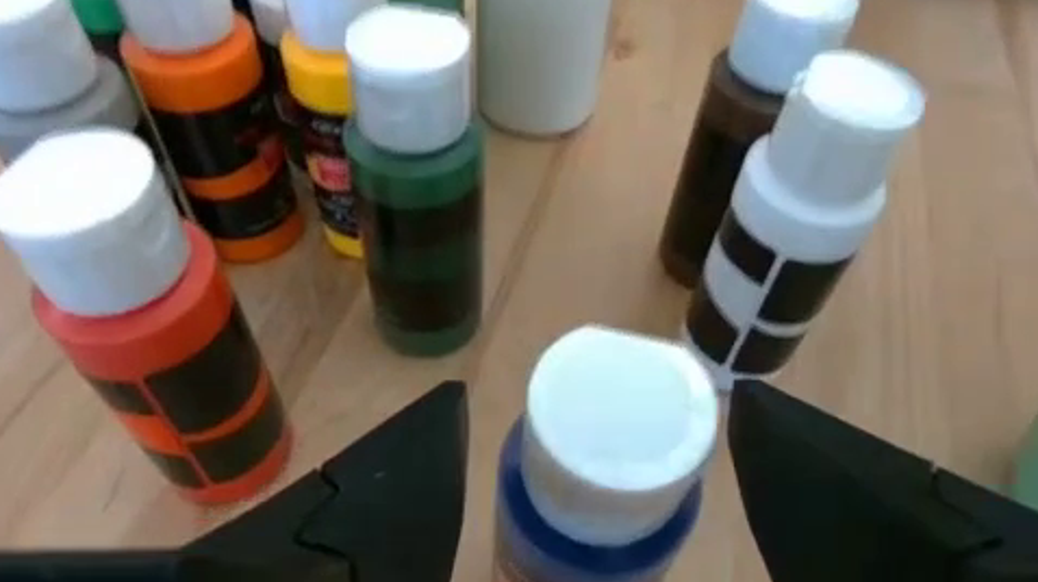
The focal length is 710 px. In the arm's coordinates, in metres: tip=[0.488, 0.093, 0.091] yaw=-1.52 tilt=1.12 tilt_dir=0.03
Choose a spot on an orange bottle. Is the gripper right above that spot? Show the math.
Orange bottle: at (137, 307)
Spot straight below the gripper: (598, 410)
Gap right in the image ≈ -0.082 m
Gap up in the image ≈ 0.023 m
Image right, in the arm's axes = (cos(yaw), sin(yaw)) = (cos(-1.52), sin(-1.52)) = (0.051, -0.999)
Image up, in the arm's axes = (-sin(yaw), cos(yaw)) = (0.999, 0.051)
Move = gap right × image right + gap up × image up = -0.082 × (0.051, -0.999) + 0.023 × (0.999, 0.051) = (0.019, 0.083) m
Goal = tip + move = (0.488, 0.093) + (0.019, 0.083) = (0.507, 0.176) m
Distance to move = √(0.019² + 0.083²) = 0.085 m
Lined up (within 0.02 m)? 0.085 ≥ 0.02, so no
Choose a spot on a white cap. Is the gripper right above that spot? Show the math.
White cap: at (619, 433)
Spot straight below the gripper: (598, 410)
Gap right in the image ≈ 0.001 m
Gap up in the image ≈ -0.010 m
Image right, in the arm's axes = (cos(yaw), sin(yaw)) = (cos(-1.52), sin(-1.52)) = (0.051, -0.999)
Image up, in the arm's axes = (-sin(yaw), cos(yaw)) = (0.999, 0.051)
Move = gap right × image right + gap up × image up = 0.001 × (0.051, -0.999) + (-0.010) × (0.999, 0.051) = (-0.010, -0.002) m
Goal = tip + move = (0.488, 0.093) + (-0.010, -0.002) = (0.478, 0.091) m
Distance to move = √((-0.010)² + (-0.002)²) = 0.010 m
Lined up (within 0.02 m)? 0.010 < 0.02, so yes
